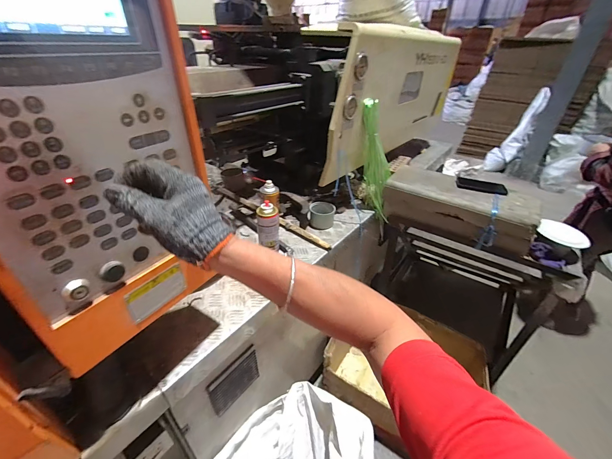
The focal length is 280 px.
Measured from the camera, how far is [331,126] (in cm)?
87.6

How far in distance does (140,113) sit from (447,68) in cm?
170.9

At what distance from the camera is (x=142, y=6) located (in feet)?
1.10

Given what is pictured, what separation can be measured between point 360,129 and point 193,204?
2.867 ft

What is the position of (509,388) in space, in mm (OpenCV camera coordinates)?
(1055, 823, 1445)

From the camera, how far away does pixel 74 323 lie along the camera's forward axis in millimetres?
375

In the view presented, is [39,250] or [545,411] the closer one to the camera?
[39,250]

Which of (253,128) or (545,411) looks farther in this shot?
(545,411)

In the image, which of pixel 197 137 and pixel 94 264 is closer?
pixel 94 264

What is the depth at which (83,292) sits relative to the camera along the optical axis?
36.5 cm

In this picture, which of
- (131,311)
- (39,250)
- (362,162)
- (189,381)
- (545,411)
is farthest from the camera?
(545,411)

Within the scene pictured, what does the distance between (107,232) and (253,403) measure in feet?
2.79

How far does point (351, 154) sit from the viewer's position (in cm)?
104.3

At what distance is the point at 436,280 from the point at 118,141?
222.9cm

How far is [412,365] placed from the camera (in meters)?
0.26

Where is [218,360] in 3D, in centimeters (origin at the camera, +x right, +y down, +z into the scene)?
(-20.8, 31.2, 66.5)

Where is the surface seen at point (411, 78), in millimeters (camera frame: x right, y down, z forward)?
(527, -758, 1397)

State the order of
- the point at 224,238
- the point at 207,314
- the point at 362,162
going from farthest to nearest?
1. the point at 362,162
2. the point at 207,314
3. the point at 224,238

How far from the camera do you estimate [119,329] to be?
432 mm

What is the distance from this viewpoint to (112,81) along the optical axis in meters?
0.33

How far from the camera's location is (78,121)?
0.32 metres

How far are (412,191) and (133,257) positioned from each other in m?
0.90

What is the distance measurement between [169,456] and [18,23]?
1290 mm
